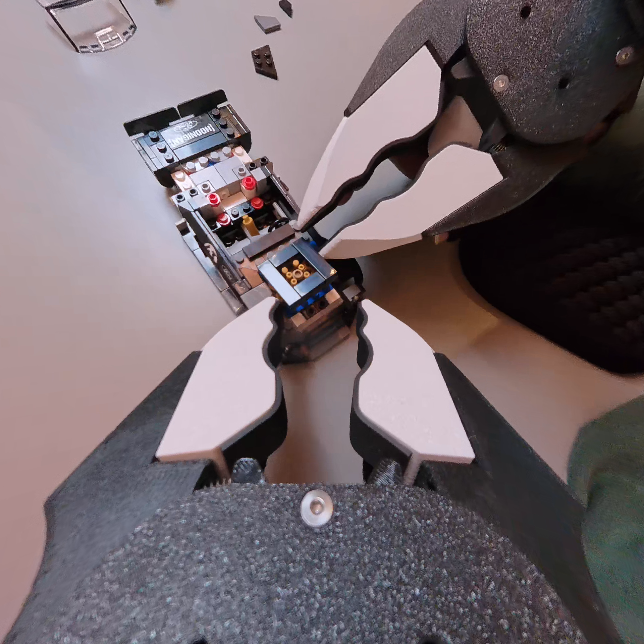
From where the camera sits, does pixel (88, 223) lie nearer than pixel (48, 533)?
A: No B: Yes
A
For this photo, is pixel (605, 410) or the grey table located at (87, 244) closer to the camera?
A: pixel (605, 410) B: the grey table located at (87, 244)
B
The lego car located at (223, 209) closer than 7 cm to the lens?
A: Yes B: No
B
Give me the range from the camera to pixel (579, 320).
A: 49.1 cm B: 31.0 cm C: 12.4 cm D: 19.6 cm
D
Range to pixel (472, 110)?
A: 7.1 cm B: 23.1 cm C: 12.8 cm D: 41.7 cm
C
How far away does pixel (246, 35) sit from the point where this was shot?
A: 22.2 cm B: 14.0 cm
A
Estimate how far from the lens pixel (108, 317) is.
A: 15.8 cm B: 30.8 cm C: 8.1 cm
A
